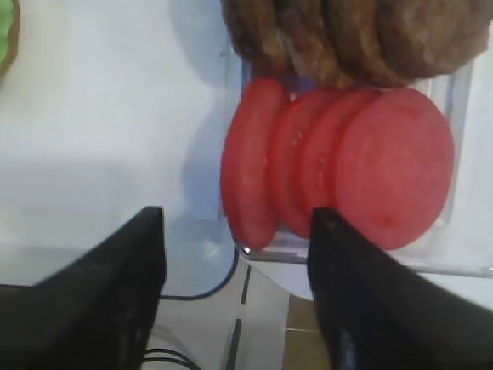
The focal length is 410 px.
### The red round slice @ x=293, y=123: how far in front of the fingers, along the direction the hand points? [cm]
9.0 cm.

### to point at the red round slice @ x=293, y=123 how must the gripper move in left right and up down
[cm]
Right: 2.7 cm and up: 1.5 cm.

